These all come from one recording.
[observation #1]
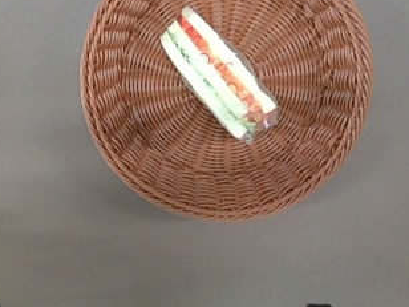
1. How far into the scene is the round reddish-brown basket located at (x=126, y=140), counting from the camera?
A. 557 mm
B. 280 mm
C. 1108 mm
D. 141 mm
A.
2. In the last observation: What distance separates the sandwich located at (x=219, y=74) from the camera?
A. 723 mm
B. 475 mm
B.
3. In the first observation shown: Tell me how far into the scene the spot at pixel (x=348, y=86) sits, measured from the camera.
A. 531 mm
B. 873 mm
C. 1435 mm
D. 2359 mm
A.
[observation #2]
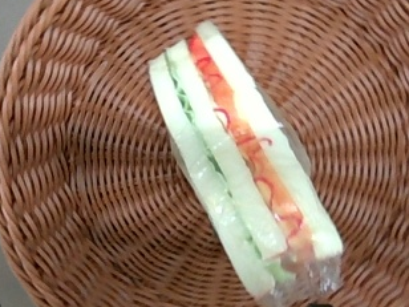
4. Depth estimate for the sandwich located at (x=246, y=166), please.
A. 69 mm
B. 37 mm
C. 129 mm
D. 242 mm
D.
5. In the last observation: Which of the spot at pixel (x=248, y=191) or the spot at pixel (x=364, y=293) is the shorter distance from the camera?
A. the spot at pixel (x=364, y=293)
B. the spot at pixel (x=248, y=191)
B.
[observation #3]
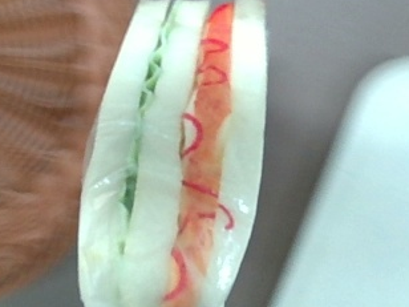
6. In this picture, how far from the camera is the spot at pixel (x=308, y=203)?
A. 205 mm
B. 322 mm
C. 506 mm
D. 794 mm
B.
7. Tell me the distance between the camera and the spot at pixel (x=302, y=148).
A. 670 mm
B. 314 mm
B.
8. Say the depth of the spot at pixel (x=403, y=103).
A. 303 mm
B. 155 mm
A.
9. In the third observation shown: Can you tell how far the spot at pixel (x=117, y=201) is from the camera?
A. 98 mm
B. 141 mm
B.
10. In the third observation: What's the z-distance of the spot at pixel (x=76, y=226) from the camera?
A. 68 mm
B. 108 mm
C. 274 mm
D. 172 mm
C.
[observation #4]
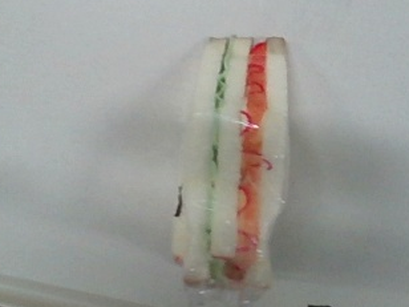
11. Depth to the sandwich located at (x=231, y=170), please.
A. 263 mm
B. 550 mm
A.
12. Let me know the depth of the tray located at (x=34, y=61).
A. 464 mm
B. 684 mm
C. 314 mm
C.
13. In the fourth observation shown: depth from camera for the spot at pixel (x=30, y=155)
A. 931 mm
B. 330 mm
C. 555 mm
B.
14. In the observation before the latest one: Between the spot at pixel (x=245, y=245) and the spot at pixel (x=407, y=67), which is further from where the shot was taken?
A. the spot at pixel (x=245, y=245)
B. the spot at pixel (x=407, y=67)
B.
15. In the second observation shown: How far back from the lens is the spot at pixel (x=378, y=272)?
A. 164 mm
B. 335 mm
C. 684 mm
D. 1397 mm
B.
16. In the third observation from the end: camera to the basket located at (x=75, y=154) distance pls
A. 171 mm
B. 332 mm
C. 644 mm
B.
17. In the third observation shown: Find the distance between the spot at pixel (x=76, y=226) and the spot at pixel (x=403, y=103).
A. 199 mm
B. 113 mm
A.
